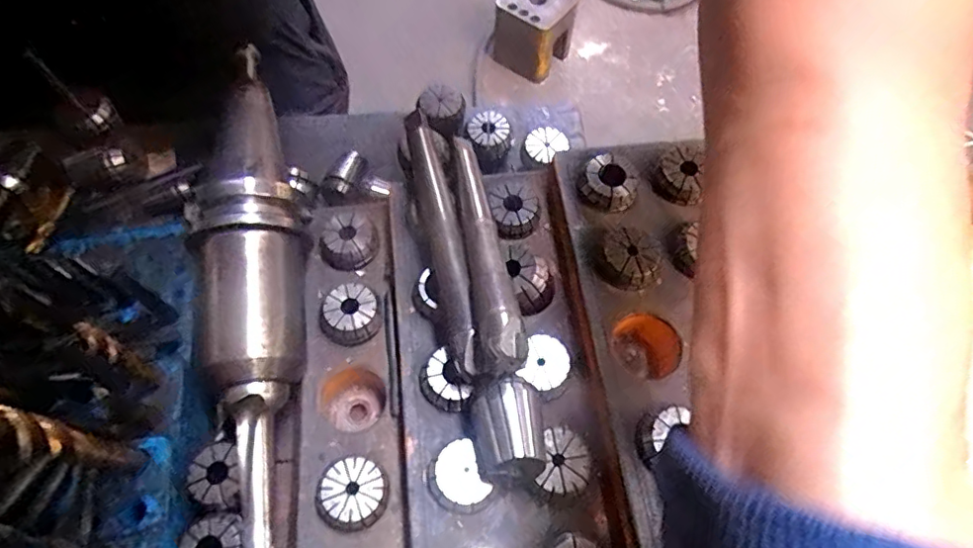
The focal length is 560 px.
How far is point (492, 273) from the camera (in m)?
0.274
